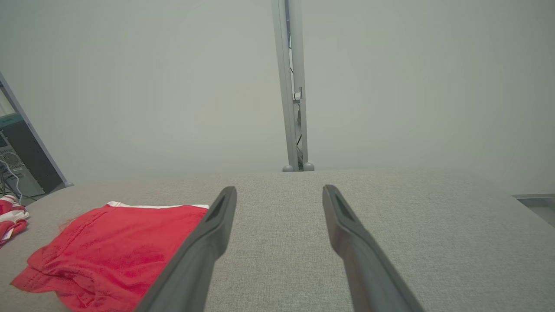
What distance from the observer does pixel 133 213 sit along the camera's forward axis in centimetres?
29.7

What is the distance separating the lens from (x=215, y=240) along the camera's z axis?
78 millimetres

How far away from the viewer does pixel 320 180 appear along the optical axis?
43.6 cm

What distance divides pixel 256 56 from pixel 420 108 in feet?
1.705

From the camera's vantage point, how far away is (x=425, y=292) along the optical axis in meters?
0.212

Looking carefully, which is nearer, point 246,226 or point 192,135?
point 246,226

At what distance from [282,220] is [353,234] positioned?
25.6cm

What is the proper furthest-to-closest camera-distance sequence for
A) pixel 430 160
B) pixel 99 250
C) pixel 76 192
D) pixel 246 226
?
pixel 430 160 > pixel 76 192 > pixel 246 226 > pixel 99 250

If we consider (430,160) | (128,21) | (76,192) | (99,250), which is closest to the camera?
(99,250)

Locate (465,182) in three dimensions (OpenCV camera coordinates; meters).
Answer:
(0.347, 0.016, 0.384)

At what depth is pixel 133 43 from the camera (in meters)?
0.632

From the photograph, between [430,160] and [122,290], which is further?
[430,160]

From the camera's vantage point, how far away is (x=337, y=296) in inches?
8.56

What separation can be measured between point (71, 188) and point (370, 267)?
768 mm

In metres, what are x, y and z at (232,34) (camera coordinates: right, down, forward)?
(-0.127, -0.397, 0.601)

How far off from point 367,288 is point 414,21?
729 millimetres

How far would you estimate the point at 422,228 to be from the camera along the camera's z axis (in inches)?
11.24

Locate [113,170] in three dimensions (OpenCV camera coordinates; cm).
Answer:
(-66.6, -1.5, 86.3)

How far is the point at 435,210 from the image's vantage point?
0.317 m

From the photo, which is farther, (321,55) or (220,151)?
(220,151)

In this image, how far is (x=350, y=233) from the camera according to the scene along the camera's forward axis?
77 millimetres

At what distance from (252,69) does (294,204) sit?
47.4 cm

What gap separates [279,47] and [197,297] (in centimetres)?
67.8
